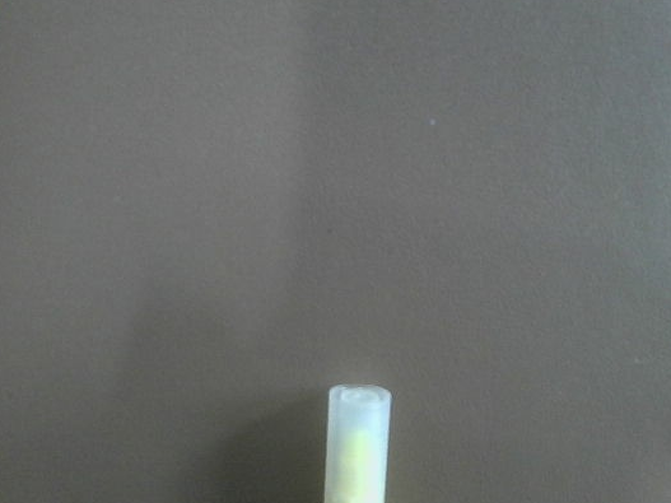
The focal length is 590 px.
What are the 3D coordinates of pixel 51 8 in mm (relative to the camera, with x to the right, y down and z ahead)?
(-70, -60, 144)

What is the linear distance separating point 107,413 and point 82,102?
80 millimetres

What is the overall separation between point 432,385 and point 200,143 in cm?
8.7

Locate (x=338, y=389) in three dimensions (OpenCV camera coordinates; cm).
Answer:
(0.1, 3.6, 15.4)

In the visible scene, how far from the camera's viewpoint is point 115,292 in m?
0.151

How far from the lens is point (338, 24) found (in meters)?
0.147

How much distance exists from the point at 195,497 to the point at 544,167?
126 millimetres

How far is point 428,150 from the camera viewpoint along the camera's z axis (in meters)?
0.150

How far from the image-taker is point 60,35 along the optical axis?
0.145m

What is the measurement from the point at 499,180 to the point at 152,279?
0.093 meters

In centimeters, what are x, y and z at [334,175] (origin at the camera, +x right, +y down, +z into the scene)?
(0.0, -2.0, 15.0)

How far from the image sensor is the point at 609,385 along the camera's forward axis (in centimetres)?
15.8

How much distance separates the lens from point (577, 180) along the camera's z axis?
15.2 cm

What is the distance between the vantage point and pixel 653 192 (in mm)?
153

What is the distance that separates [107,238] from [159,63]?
46 millimetres

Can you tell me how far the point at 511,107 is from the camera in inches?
5.90

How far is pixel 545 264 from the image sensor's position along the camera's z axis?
0.154m

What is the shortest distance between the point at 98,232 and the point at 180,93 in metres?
0.041
